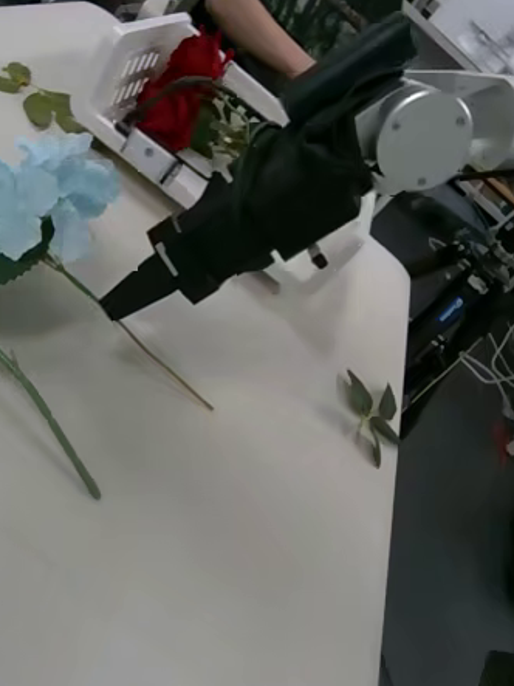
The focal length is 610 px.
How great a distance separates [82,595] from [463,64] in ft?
9.861

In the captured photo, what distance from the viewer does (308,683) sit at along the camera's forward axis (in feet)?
1.371

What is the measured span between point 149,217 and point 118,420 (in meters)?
0.299

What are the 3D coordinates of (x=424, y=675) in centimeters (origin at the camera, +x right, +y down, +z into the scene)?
(43.5, 86.4, 156.2)

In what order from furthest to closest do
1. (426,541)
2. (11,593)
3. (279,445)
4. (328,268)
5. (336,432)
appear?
(426,541), (328,268), (336,432), (279,445), (11,593)

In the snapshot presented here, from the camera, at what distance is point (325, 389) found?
0.686 m

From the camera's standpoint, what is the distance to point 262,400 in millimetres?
597

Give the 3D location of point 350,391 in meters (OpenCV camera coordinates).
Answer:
(0.108, 0.057, 0.717)

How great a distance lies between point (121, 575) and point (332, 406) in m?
0.344

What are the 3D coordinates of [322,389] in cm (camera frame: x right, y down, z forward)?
(7.2, 5.2, 68.1)

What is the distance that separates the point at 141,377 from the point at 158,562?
6.47 inches

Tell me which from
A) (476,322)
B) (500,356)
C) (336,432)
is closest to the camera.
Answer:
(336,432)

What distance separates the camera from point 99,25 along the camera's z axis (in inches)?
37.99

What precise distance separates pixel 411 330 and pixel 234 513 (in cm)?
91.4

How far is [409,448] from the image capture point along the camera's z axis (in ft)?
7.403

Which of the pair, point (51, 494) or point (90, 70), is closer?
point (51, 494)

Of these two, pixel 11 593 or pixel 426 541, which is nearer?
pixel 11 593

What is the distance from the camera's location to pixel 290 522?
0.511 metres

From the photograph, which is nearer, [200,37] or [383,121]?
[383,121]

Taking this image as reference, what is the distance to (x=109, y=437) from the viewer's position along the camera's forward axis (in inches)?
17.56

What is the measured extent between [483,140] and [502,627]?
6.143 ft

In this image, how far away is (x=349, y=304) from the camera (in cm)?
86.9

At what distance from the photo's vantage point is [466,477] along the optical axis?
2.363 meters
